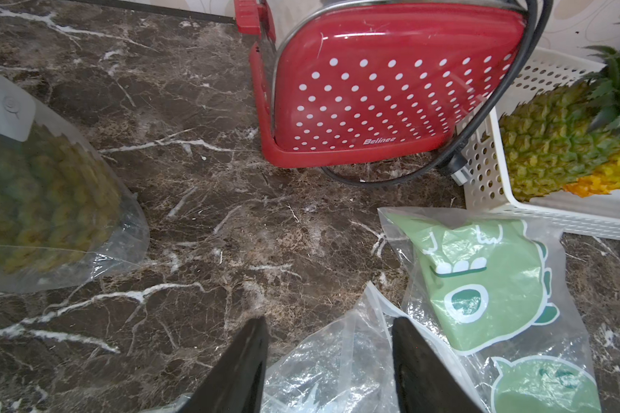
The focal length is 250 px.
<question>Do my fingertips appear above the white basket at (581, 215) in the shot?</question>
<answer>No.</answer>
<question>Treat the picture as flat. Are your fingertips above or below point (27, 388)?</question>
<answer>The fingertips appear above point (27, 388) in the picture.</answer>
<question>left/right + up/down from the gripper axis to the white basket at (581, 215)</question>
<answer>Move the gripper 298 mm to the right and 66 mm down.</answer>
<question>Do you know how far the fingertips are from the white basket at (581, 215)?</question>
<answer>Estimated at 356 mm.</answer>
